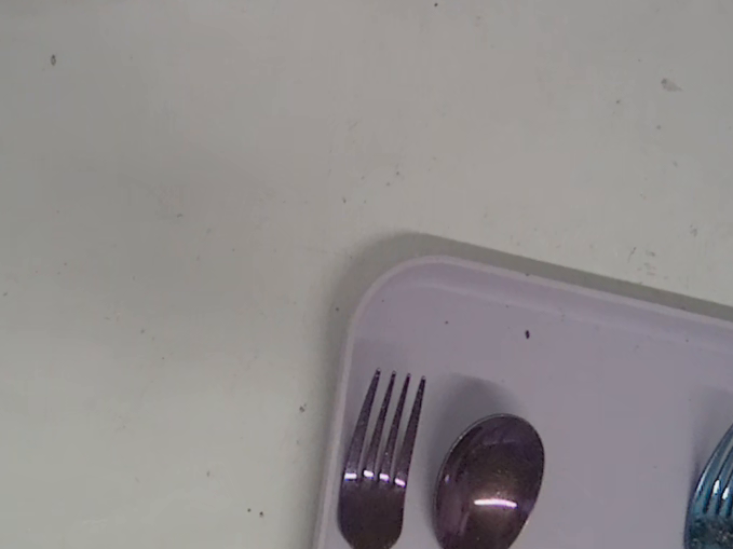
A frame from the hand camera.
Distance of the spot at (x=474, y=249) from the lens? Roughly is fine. 29 cm, roughly.
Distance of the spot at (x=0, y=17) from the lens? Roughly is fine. 23 cm, roughly.
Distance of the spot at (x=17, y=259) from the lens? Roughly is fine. 22 cm, roughly.
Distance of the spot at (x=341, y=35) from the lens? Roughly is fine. 27 cm, roughly.
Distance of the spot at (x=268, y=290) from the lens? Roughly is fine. 25 cm, roughly.
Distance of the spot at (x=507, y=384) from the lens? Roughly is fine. 28 cm, roughly.
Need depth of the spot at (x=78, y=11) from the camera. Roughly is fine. 24 cm or so.
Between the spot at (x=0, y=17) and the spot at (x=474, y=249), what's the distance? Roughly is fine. roughly 18 cm
